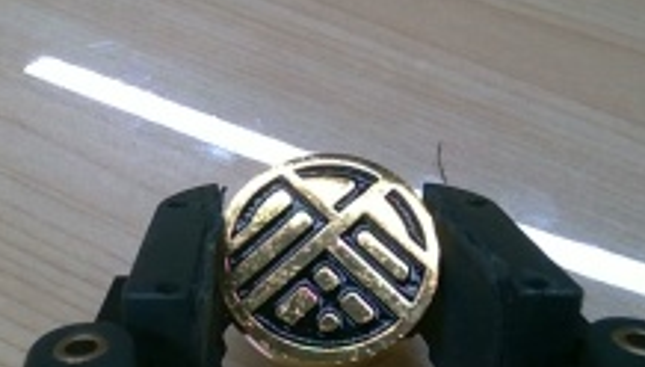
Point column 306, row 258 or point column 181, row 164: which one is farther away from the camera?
point column 181, row 164
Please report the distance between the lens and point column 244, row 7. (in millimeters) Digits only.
160
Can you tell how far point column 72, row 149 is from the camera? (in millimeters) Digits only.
140
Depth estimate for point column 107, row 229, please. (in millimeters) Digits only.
131
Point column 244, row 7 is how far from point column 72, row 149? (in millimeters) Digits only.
55
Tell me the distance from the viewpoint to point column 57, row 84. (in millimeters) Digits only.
148
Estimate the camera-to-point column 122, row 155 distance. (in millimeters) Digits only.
140
